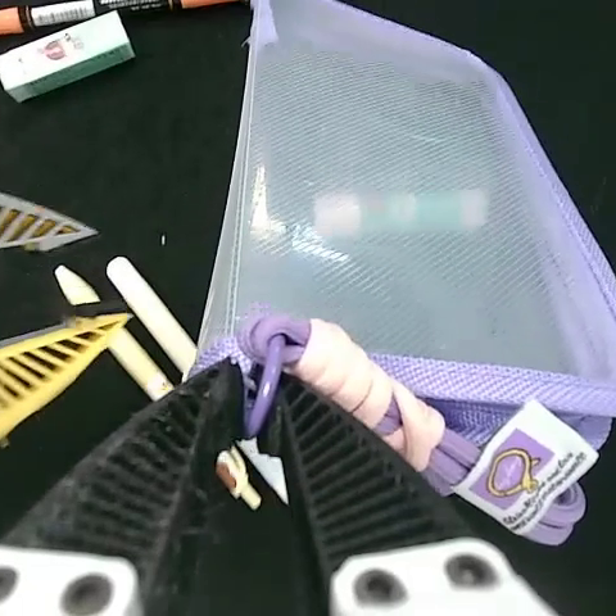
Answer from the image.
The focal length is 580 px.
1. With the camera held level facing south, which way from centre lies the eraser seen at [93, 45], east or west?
east
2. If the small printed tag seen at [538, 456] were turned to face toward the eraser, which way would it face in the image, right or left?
left
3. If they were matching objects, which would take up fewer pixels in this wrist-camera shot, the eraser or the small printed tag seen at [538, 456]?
the eraser
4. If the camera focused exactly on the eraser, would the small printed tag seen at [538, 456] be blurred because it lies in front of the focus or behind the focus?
in front of the focus
